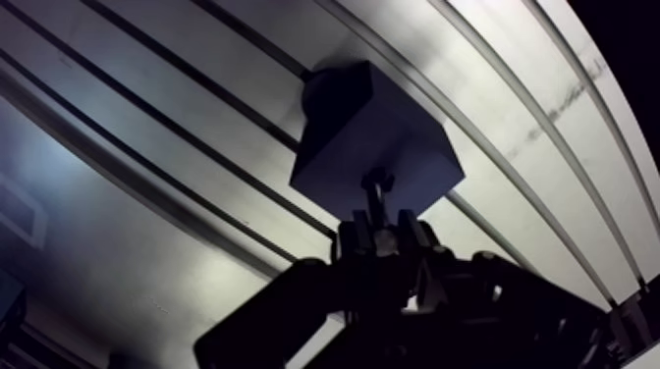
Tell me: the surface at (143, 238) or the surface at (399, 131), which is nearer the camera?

Looks like the surface at (399, 131).

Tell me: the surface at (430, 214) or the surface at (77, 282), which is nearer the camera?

Looks like the surface at (430, 214).

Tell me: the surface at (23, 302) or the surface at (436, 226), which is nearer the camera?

Looks like the surface at (436, 226).

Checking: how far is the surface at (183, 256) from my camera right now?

Approximately 35.4 cm.

